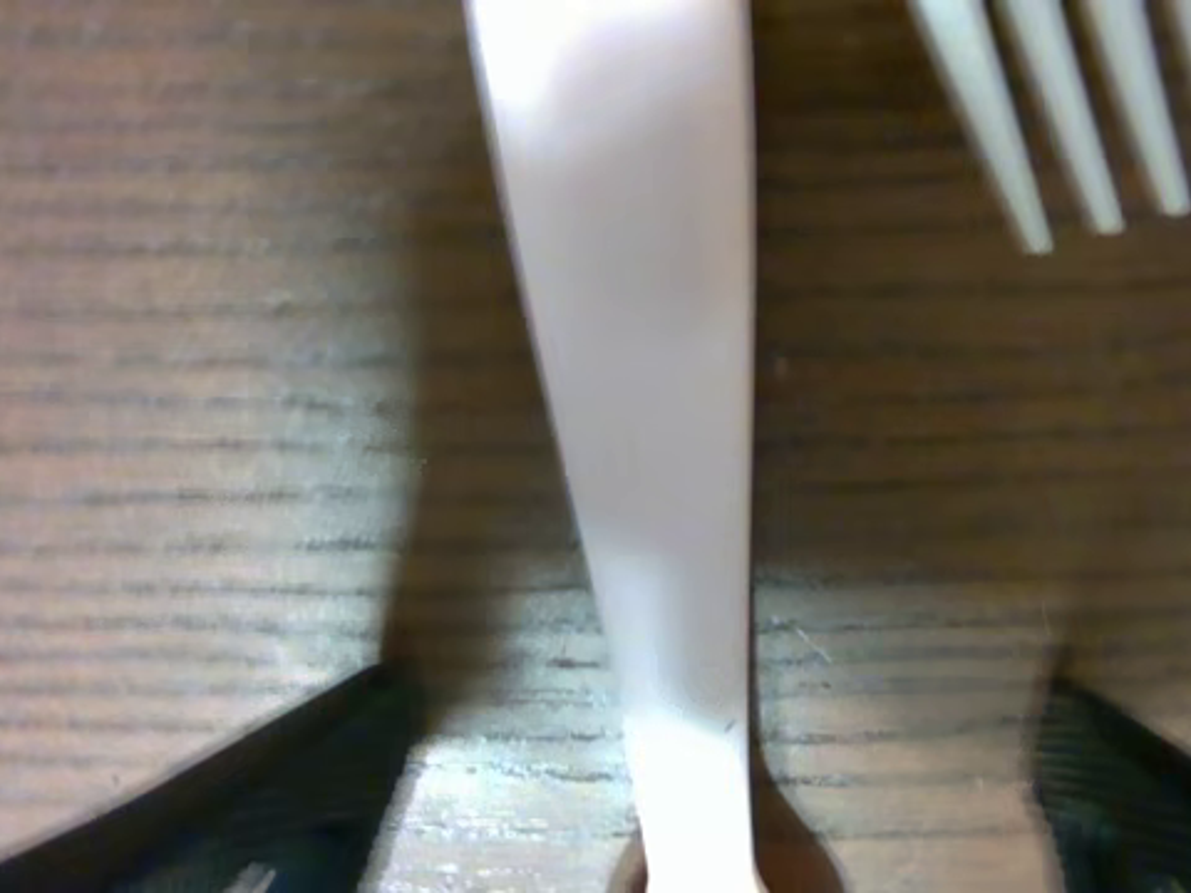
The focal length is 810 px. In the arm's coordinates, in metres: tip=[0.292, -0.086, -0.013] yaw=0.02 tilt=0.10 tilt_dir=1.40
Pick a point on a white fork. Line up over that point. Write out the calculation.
White fork: at (1130, 73)
Spot straight below the gripper: (715, 738)
Gap right in the picture ≈ 0.036 m
Gap up in the picture ≈ 0.071 m
Picture right, in the arm's axes = (cos(yaw), sin(yaw)) = (cos(0.02), sin(0.02)) = (1.000, 0.020)
Picture up, in the arm's axes = (-sin(yaw), cos(yaw)) = (-0.020, 1.000)
Move = gap right · picture right + gap up · picture up = 0.036 · (1.000, 0.020) + 0.071 · (-0.020, 1.000) = (0.035, 0.072) m
Goal = tip + move = (0.292, -0.086) + (0.035, 0.072) = (0.327, -0.014) m
Distance to move = √(0.035² + 0.072²) = 0.080 m
Lined up before moving (within 0.02 m)? 0.080 ≥ 0.02, so no
